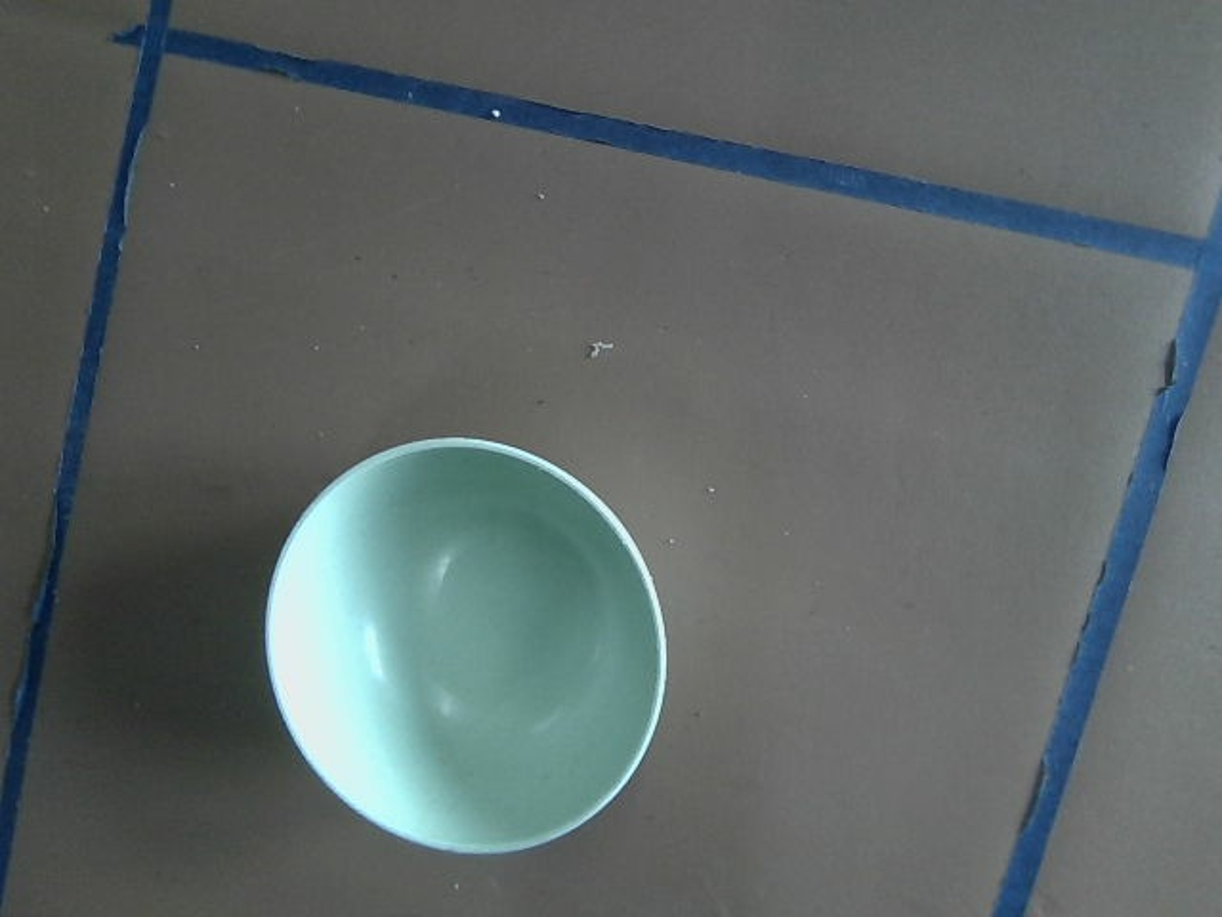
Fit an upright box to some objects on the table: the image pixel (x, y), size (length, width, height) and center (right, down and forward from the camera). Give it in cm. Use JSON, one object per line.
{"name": "light green bowl", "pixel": [466, 642], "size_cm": [13.2, 13.0, 5.0], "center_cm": [-4.6, 6.0, 31.4]}

